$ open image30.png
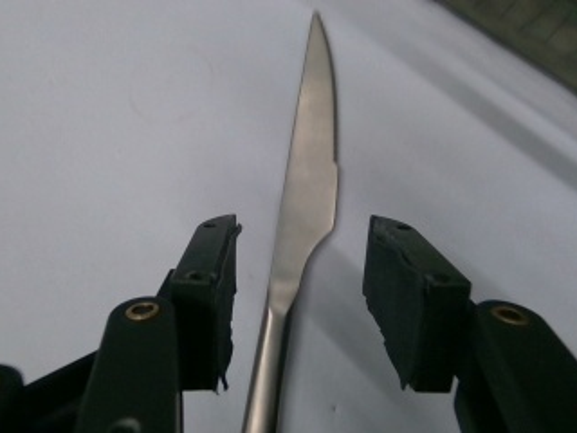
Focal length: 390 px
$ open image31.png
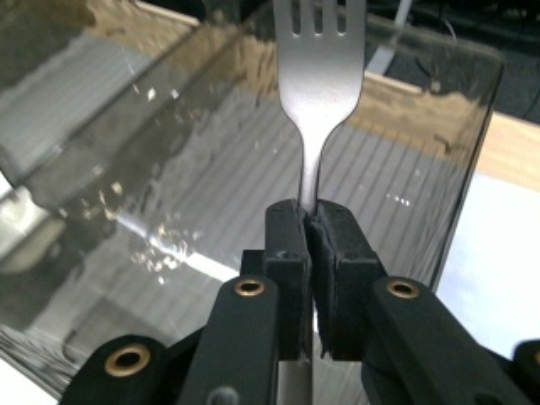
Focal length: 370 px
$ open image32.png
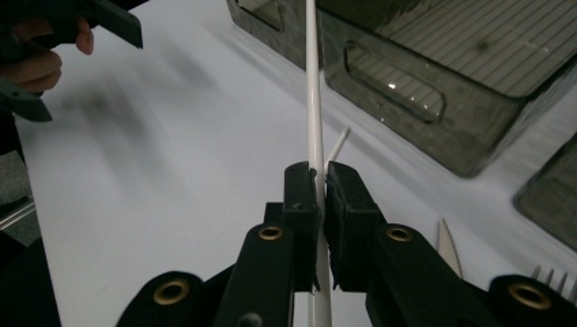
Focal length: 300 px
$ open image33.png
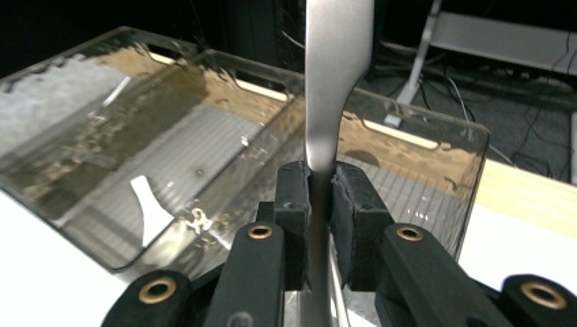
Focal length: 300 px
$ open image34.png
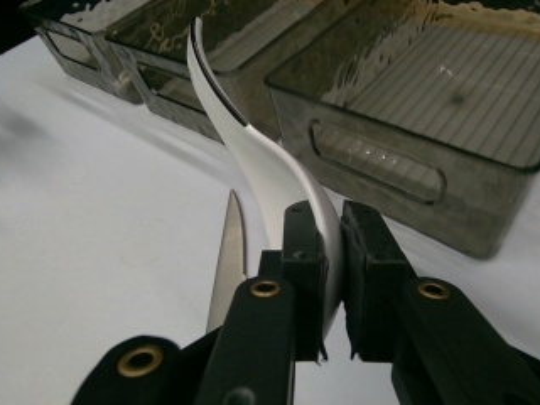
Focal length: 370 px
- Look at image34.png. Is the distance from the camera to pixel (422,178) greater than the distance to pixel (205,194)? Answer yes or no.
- No
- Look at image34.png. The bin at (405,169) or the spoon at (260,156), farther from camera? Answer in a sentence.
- I think the bin.
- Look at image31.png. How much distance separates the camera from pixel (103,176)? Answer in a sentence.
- The camera is 17.1 centimetres from pixel (103,176).
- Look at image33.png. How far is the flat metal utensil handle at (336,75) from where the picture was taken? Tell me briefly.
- Roughly 8.7 centimetres.
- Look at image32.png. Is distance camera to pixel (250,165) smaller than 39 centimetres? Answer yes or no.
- Yes
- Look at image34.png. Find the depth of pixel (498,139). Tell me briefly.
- 24.9 centimetres, roughly.
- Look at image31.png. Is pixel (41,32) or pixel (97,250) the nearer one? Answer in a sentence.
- Pixel (97,250) is closest.
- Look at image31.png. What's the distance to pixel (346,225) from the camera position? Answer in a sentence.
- It's about 8.9 centimetres away.
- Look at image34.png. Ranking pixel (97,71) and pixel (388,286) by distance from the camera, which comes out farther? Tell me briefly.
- Pixel (97,71), by depth.
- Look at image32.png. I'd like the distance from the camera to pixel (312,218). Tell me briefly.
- Roughly 7.1 centimetres from the viewpoint.
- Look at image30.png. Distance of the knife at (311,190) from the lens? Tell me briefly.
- About 15.4 centimetres from the camera.
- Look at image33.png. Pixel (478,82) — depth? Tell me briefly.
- Estimated at 153.3 centimetres.
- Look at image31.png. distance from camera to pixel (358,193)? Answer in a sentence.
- The depth is 25.1 centimetres.
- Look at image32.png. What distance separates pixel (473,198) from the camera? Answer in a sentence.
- I'd say 19.4 centimetres.
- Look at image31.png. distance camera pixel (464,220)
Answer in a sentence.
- It's about 24.1 centimetres away.
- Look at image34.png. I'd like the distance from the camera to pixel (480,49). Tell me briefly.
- 31.6 centimetres, roughly.
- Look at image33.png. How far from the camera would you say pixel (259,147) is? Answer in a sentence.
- It's about 27.6 centimetres away.
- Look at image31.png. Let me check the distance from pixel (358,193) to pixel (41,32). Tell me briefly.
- 29.5 centimetres or so.
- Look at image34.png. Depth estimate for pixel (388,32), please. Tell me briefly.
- Roughly 30.9 centimetres.
